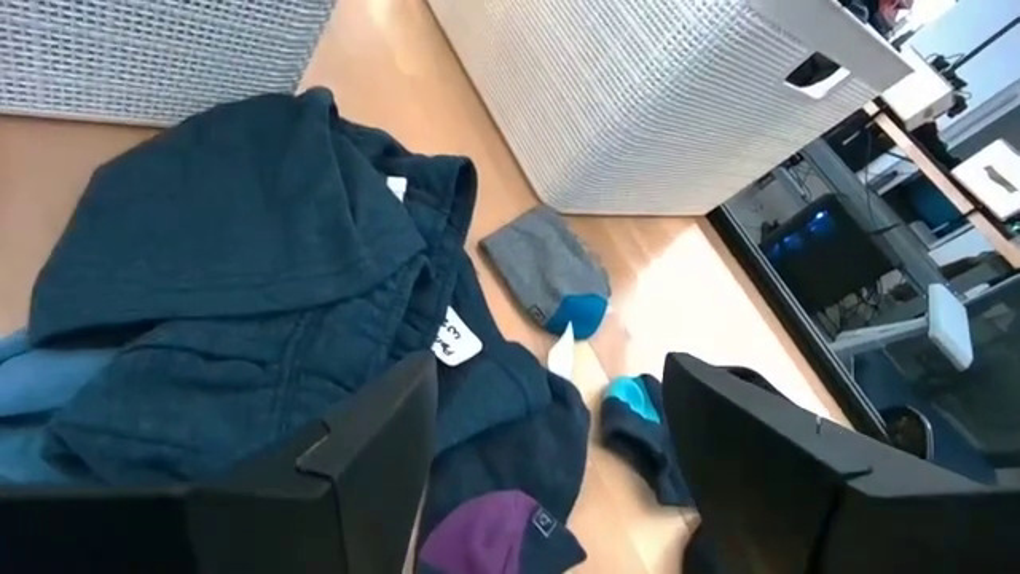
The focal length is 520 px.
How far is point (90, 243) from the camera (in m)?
0.19
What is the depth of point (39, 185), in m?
0.23
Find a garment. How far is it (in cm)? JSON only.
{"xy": [553, 276], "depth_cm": 36.6}
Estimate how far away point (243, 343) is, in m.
0.19
